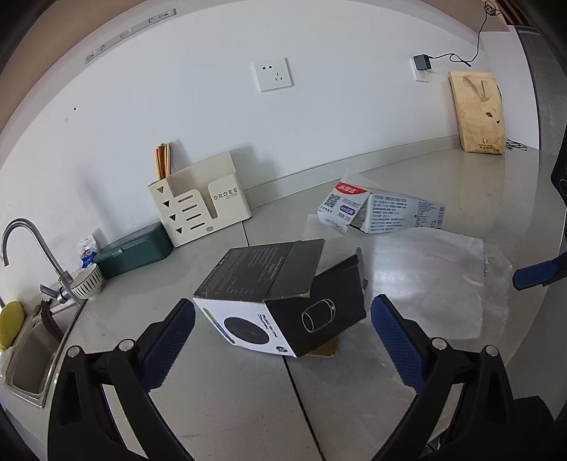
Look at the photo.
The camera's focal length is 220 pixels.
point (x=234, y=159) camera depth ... 53.3 cm.
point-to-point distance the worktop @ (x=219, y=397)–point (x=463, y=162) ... 84.7 cm.
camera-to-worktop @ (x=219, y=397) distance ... 16.1 cm.
